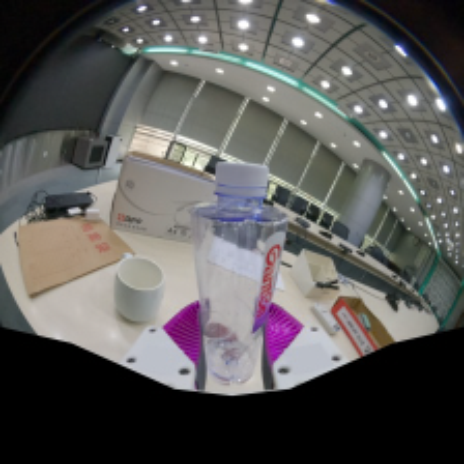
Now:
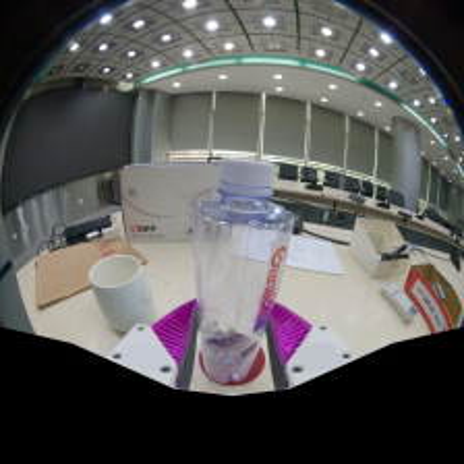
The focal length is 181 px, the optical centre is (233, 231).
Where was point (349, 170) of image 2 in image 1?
[300, 191]
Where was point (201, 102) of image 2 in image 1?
[187, 86]
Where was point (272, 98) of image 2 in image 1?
[253, 104]
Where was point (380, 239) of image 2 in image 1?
[317, 269]
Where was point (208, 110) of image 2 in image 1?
[189, 96]
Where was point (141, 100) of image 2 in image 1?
[136, 67]
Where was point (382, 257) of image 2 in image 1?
[316, 284]
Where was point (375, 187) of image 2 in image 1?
[322, 213]
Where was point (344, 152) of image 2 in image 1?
[303, 173]
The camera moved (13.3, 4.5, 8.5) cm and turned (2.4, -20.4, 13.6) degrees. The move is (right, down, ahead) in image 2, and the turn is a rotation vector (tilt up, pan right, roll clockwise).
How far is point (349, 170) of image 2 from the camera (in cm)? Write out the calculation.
In image 1: (300, 191)
Lens distortion: too large to triangulate
Estimated depth ≈ 455.4 cm
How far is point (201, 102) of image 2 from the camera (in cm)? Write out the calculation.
In image 1: (187, 86)
Lens distortion: too large to triangulate
Estimated depth ≈ 416.2 cm
